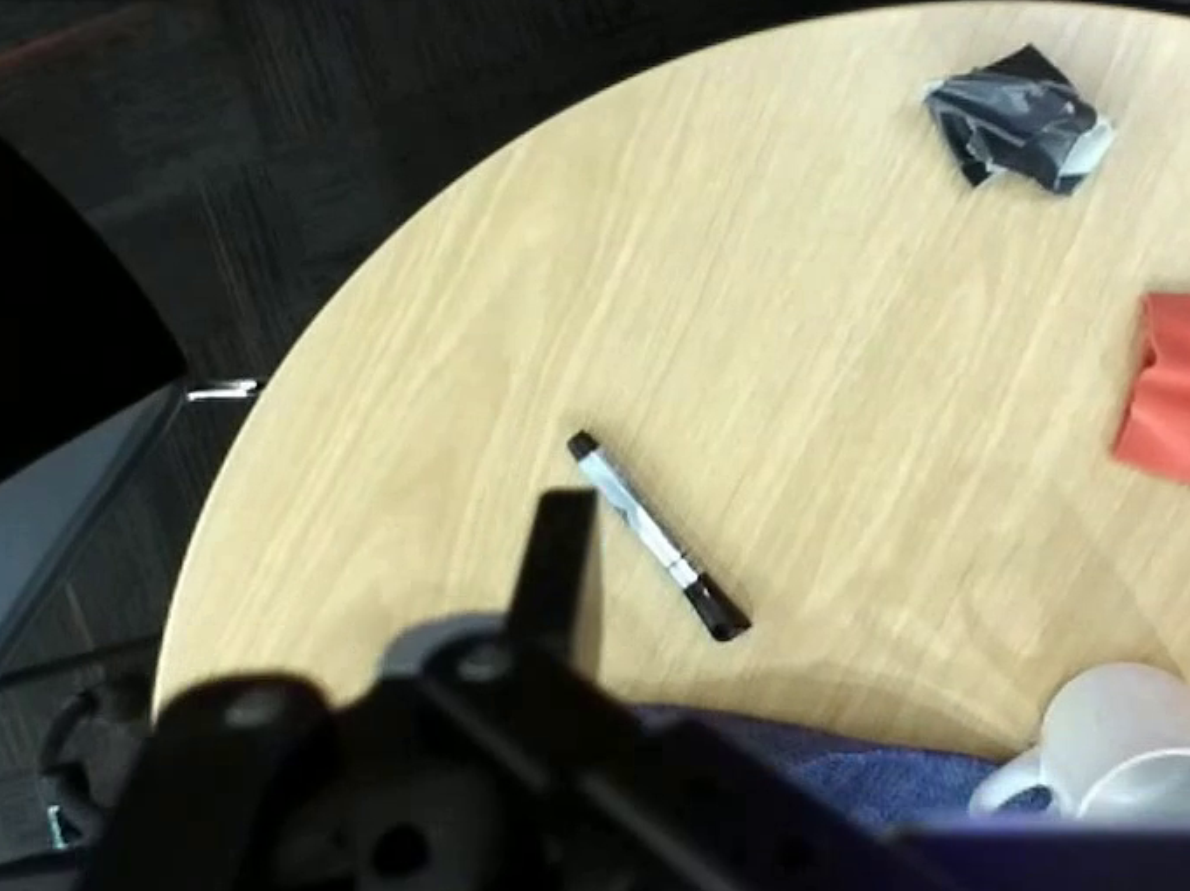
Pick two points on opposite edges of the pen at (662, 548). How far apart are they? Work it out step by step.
Actual size ~ 13.6 cm
Endpoints: (569, 438), (738, 637)
Apparent size = sqrt((738 - 569)**2 + (637 - 438)**2) = 261 px
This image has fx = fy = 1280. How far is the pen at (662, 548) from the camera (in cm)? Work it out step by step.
Distance = focal length * actual size / apparent size = 1280 * 13.6 / 261 = 66.7 cm
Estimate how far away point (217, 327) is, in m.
1.412
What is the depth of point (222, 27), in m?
1.362
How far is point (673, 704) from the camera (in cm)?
69.2
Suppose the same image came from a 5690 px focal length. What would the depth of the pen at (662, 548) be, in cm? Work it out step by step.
Distance = focal length * actual size / apparent size = 5690 * 13.6 / 261 = 296.5 cm
